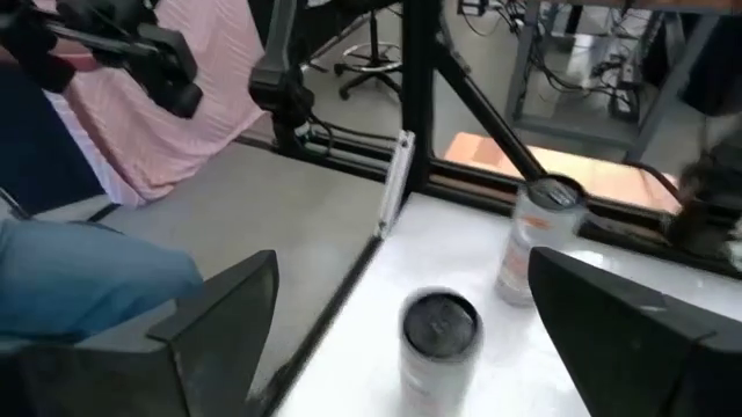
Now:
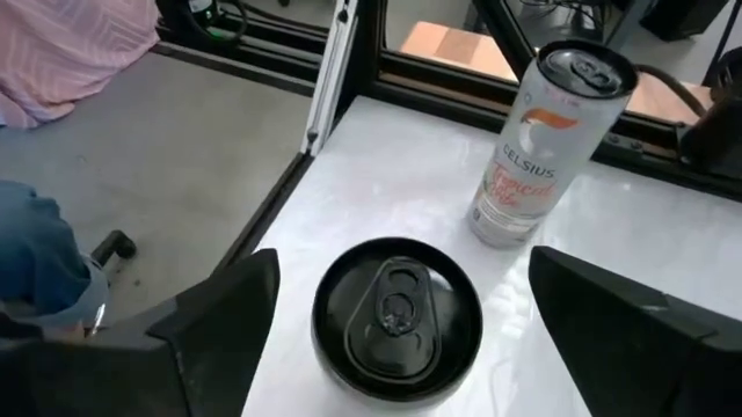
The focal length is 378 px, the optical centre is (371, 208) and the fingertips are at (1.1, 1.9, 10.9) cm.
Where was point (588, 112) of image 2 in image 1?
[558, 221]
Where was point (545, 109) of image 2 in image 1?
[532, 218]
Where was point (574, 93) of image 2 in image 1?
[548, 208]
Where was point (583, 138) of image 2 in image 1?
[559, 235]
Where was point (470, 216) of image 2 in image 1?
[497, 282]
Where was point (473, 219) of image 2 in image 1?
[499, 284]
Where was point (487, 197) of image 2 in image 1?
[506, 269]
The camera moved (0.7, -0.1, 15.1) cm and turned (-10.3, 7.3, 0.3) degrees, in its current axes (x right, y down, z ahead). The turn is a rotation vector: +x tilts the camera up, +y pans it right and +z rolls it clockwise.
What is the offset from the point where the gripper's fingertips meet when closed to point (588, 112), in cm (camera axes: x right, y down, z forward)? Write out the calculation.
Match in image 1: (558, 221)
Lens distortion: small
Without the rotation = (558, 221) rotated by (10.3, -7.3, -0.3) degrees = (503, 153)
Disparity in x = 503 - 588 = -85 px
Pixels from centre = 503 - 371 = 132 px
Depth = (focal length * move right - pixels from centre * move ahead) / disparity = (378 * 0.7 - 132 * 15.1) / (-85) = (264.6 - 1993.2) / (-85) = -1728.6 / (-85) = 20.3 cm
Right of the camera ≈ 11.9 cm
Down from the camera ≈ -5.2 cm
From the fingertips = (right, down, depth) - fingertips = (11.9, -5.2, 20.3) - (1.1, 1.9, 10.9) = (10.8, -7.1, 9.4) cm
Would closing now pinch that exact spot? no
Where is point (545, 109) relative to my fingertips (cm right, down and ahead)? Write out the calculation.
Match in image 1: (532, 218)
Lens distortion: small
Without the rotation = (532, 218) rotated by (10.3, -7.3, -0.3) degrees = (479, 150)
Disparity in x = 479 - 545 = -66 px
Pixels from centre = 479 - 371 = 108 px
Depth = (focal length * move right - pixels from centre * move ahead) / disparity = (378 * 0.7 - 108 * 15.1) / (-66) = (264.6 - 1630.8) / (-66) = -1366.2 / (-66) = 20.7 cm
Right of the camera ≈ 9.6 cm
Down from the camera ≈ -5.5 cm
From the fingertips = (right, down, depth) - fingertips = (9.6, -5.5, 20.7) - (1.1, 1.9, 10.9) = (8.5, -7.4, 9.8) cm
Would closing now pinch that exact spot? no
